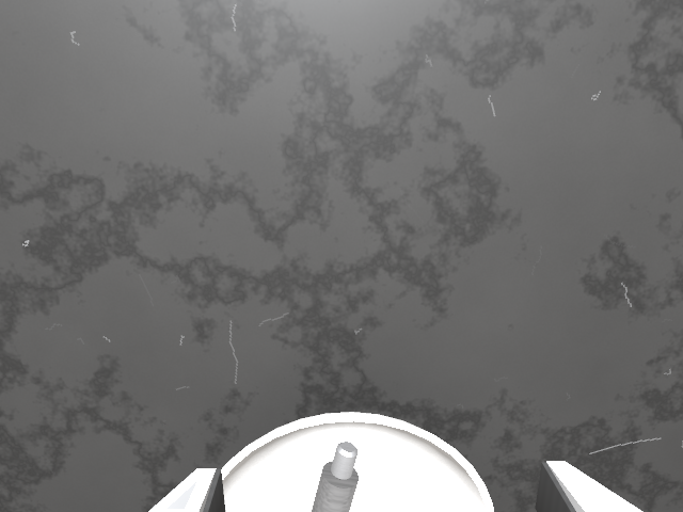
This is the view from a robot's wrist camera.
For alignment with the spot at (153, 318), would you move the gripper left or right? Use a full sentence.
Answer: Horizontally, the spot at (153, 318) is offset from the gripper to the left.
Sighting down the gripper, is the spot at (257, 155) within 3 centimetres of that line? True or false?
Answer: False.
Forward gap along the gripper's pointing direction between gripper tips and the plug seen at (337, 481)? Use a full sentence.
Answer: Along the gripper's pointing direction, the plug seen at (337, 481) lies ahead of the fingertips by 7.7 centimetres.
